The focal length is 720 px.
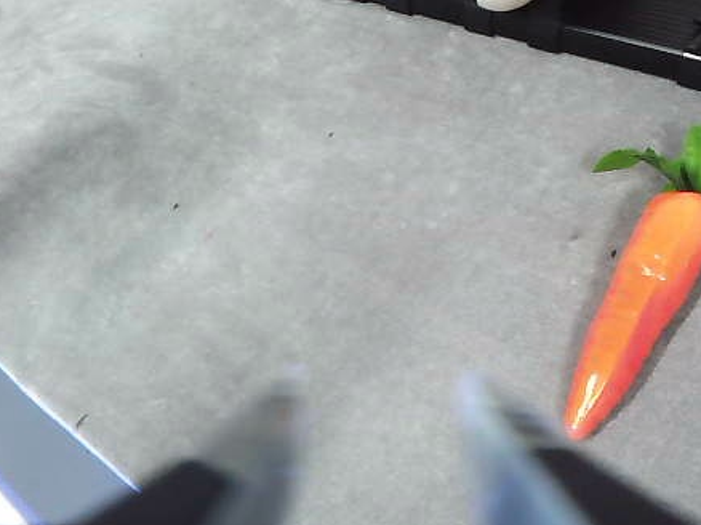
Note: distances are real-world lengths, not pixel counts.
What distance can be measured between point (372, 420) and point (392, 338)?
4.9 cm

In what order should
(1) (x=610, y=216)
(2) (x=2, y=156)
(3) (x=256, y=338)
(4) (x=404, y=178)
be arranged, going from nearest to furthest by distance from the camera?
(1) (x=610, y=216) → (3) (x=256, y=338) → (4) (x=404, y=178) → (2) (x=2, y=156)

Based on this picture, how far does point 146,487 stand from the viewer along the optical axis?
9.1 cm

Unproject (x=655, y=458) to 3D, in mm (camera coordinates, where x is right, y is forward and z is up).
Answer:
(145, 340, -94)

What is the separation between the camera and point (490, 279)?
0.416 meters

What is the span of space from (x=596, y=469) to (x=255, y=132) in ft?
1.562

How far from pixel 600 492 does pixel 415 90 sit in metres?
0.452

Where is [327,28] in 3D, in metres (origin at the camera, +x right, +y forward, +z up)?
(-0.019, 0.582, 0.190)

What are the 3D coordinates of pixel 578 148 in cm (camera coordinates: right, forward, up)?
(14.3, 44.5, 7.2)

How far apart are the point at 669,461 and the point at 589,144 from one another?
0.653 feet

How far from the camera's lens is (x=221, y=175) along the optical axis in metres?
0.528

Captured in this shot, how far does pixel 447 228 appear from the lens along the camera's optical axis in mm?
442

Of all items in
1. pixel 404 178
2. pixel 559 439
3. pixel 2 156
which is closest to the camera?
pixel 559 439

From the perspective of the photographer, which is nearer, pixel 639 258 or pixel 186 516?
pixel 186 516

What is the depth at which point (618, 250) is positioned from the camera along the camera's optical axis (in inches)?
15.81

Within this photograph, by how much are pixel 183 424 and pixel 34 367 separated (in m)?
0.125

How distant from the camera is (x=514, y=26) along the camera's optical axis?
19.69 inches

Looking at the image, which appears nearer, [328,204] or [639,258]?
[639,258]

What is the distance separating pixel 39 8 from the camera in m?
0.726

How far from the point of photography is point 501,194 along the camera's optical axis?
44.4 centimetres

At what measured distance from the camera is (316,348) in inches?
16.88

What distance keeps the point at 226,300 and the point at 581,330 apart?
221 mm

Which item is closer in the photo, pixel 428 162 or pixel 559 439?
pixel 559 439
